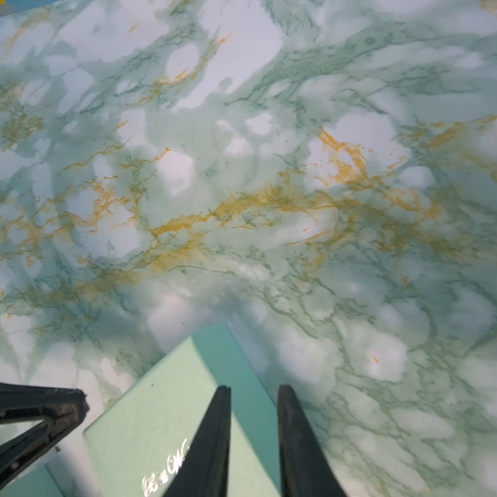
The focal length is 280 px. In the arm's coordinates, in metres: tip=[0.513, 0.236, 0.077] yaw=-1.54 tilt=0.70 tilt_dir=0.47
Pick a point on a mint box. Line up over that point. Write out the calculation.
Mint box: pixel (137, 439)
Spot straight below the gripper: (284, 361)
Error right in the picture: about -0.067 m
Error up in the picture: about -0.034 m
Picture right, in the arm's axes = (cos(yaw), sin(yaw)) = (cos(-1.54), sin(-1.54)) = (0.031, -1.000)
Picture up, in the arm's axes = (-sin(yaw), cos(yaw)) = (1.000, 0.031)
Move = error right * picture right + error up * picture up = -0.067 * (0.031, -1.000) + (-0.034) * (1.000, 0.031) = (-0.036, 0.066) m
Goal = tip + move = (0.513, 0.236) + (-0.036, 0.066) = (0.477, 0.302) m
Distance to move = sqrt((-0.036)^2 + 0.066^2) = 0.075 m
Lined up before the move (within 0.02 m)? 0.075 >= 0.02, so no
